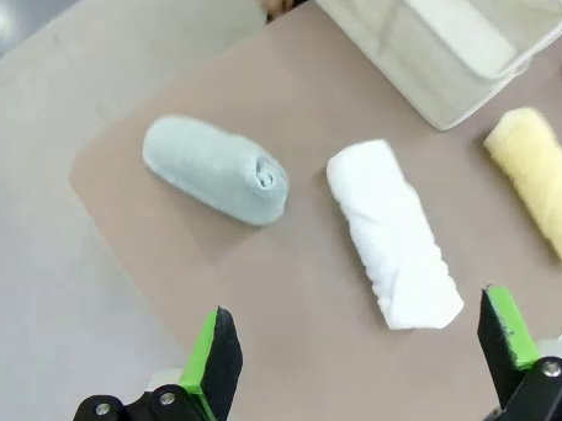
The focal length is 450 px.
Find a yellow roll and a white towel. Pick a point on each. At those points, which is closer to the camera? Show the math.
Yellow roll: pixel (524, 147), depth ~ 50.9 cm
White towel: pixel (403, 262), depth ~ 45.4 cm
Compare the depths: 45.4 < 50.9
Closer to the camera: white towel
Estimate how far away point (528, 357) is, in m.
0.095
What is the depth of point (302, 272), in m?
0.514
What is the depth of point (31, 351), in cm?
121.7
